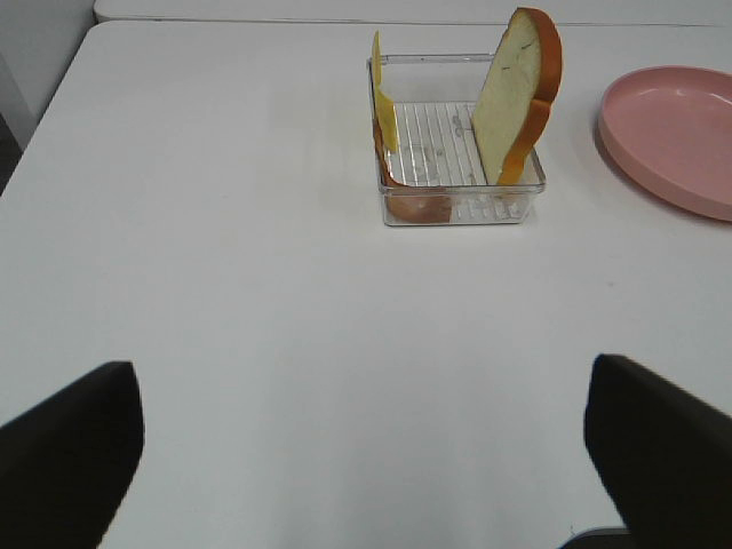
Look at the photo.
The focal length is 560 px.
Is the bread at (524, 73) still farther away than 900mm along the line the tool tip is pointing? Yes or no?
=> No.
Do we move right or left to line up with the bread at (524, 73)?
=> right
